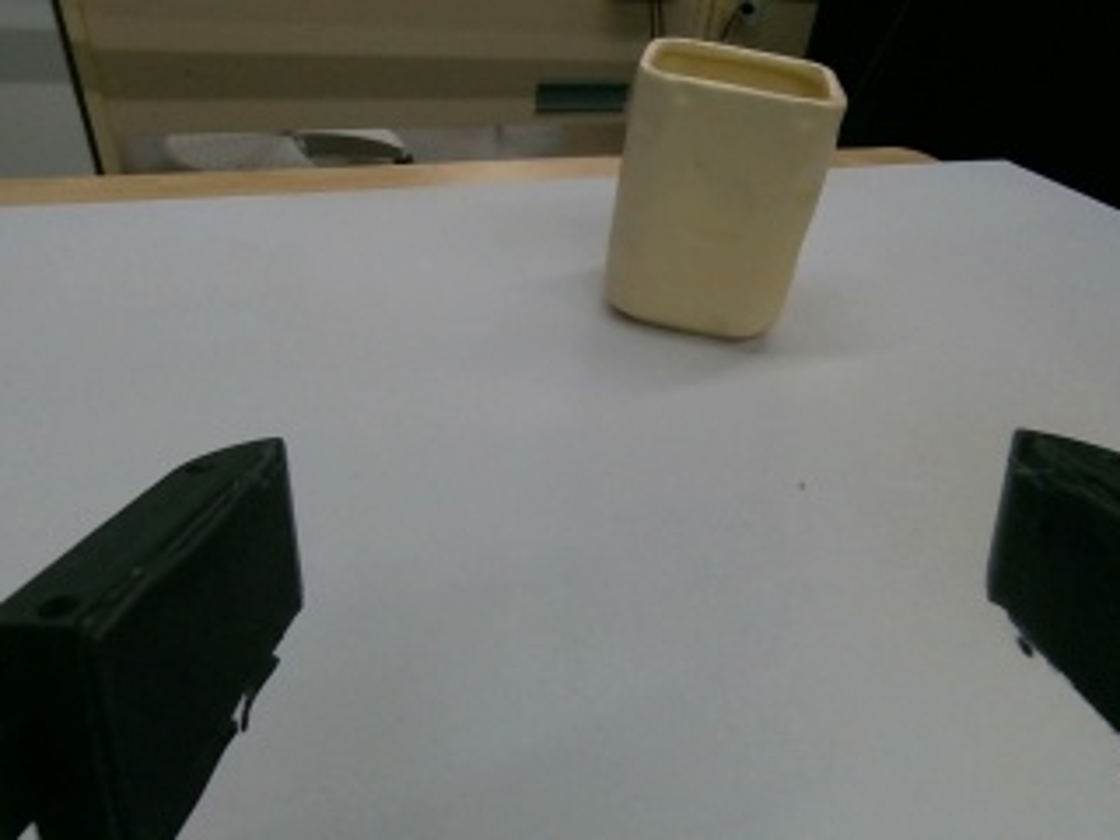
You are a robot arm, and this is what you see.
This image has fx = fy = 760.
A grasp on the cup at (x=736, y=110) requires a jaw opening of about 81mm.
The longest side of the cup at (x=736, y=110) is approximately 131mm.
